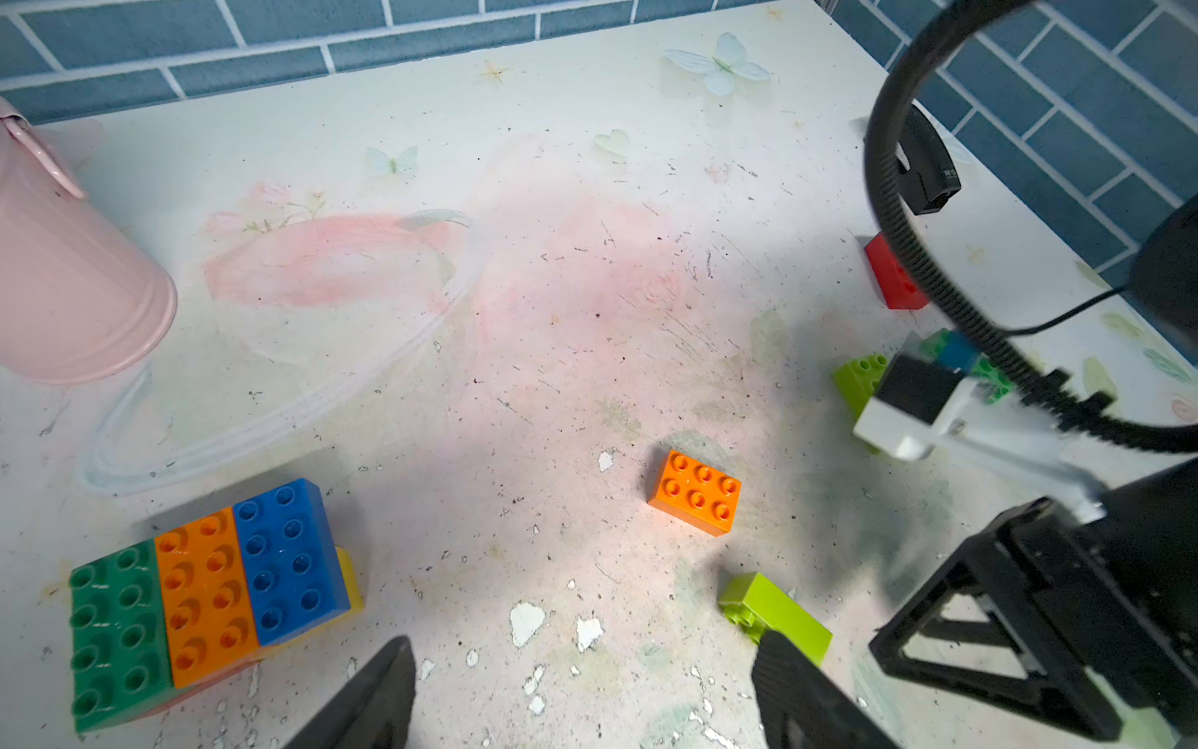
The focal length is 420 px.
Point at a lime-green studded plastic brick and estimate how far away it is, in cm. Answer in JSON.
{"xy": [755, 604], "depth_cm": 22.6}
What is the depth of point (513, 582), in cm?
23.9
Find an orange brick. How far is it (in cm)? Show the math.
Location: (696, 495)
Endpoints: (661, 477), (735, 512)
Size in the image = sqrt((735 - 661)^2 + (512 - 477)^2) = 82 px
Actual size ≈ 4.7 cm
Distance from the camera = focal length * actual size / size in the image = 420 * 4.7 / 82 = 24.1 cm
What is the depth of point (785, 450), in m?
0.292
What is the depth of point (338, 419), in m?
0.261
